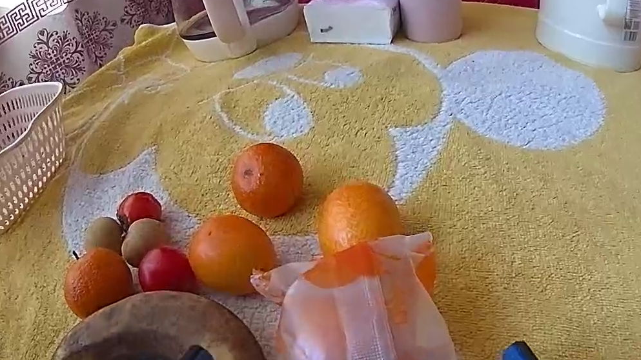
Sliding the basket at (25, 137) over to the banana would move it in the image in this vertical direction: down.
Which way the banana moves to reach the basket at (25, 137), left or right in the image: left.
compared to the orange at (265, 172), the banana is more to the left in this shot.
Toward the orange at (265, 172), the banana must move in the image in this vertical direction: up.
